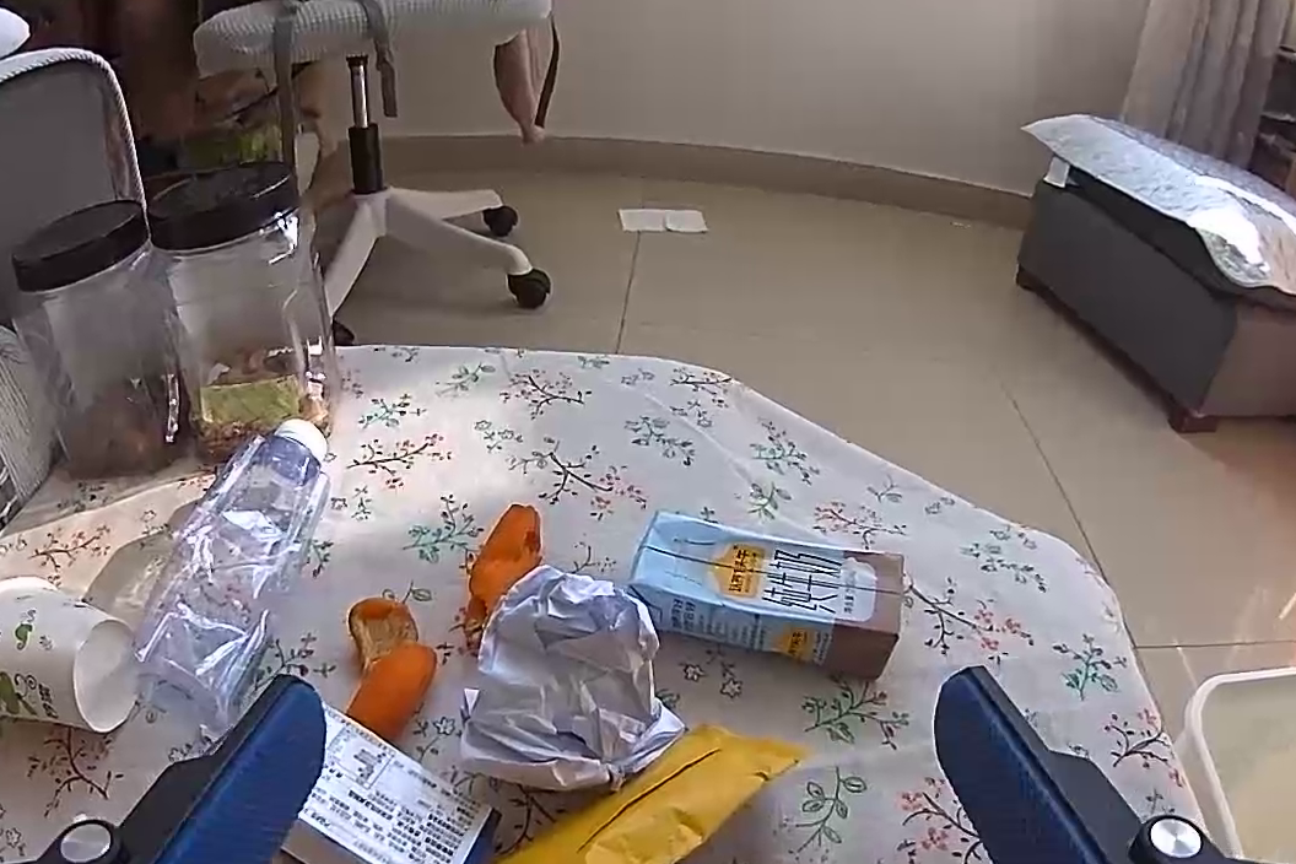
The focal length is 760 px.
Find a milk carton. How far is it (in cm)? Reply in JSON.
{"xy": [770, 600], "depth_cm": 31.2}
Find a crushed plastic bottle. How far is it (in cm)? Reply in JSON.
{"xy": [230, 570], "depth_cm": 30.1}
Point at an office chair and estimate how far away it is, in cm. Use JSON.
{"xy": [468, 12], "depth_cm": 80.7}
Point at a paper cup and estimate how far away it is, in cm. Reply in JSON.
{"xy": [39, 655], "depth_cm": 23.8}
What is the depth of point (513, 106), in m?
1.209
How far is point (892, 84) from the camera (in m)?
1.526
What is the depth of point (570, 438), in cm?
44.7
